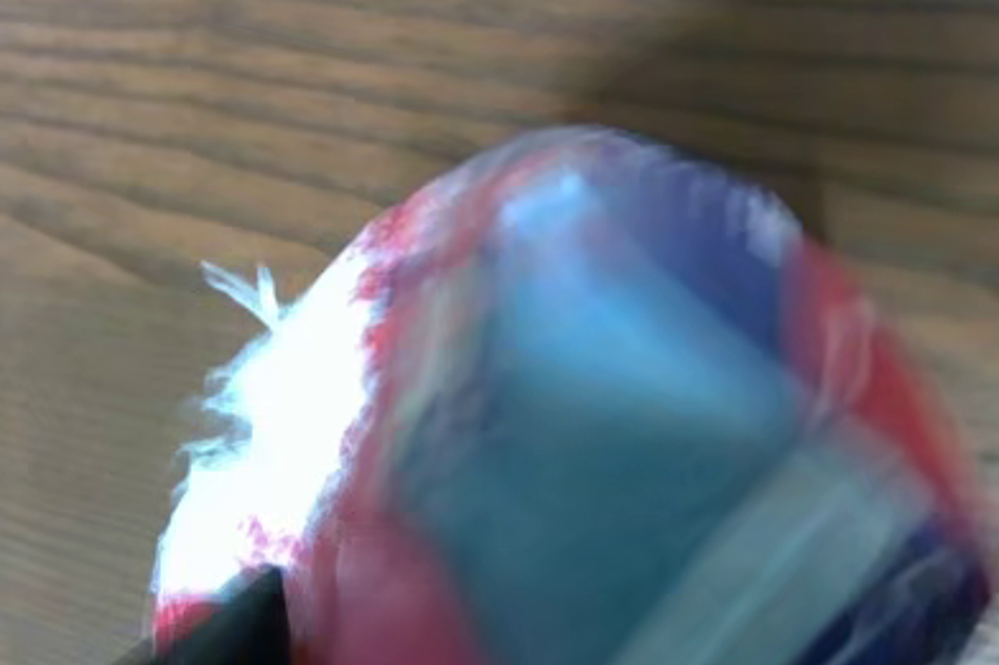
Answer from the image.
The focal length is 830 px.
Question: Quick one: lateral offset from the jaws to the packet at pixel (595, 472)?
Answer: right 9 mm

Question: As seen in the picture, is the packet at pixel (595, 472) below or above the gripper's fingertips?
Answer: above

